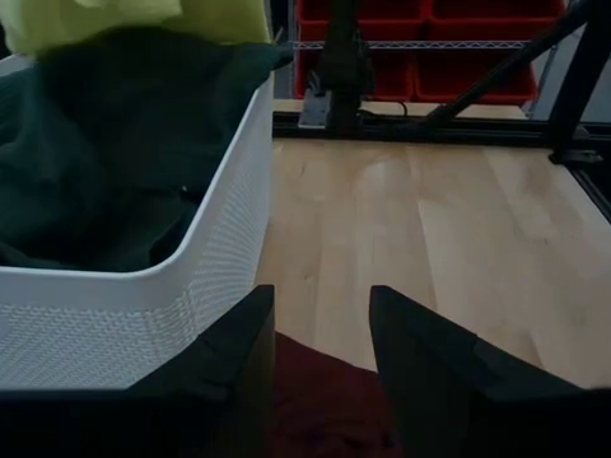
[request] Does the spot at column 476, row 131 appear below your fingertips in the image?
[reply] no
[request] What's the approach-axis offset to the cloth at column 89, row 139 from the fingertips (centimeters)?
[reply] about 24.4 cm
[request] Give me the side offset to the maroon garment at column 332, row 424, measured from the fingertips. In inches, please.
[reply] right 1.0 in
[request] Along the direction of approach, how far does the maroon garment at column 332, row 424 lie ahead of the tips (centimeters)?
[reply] about 16.0 cm
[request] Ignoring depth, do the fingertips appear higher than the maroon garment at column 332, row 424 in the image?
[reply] yes
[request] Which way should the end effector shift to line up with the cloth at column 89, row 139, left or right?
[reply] left
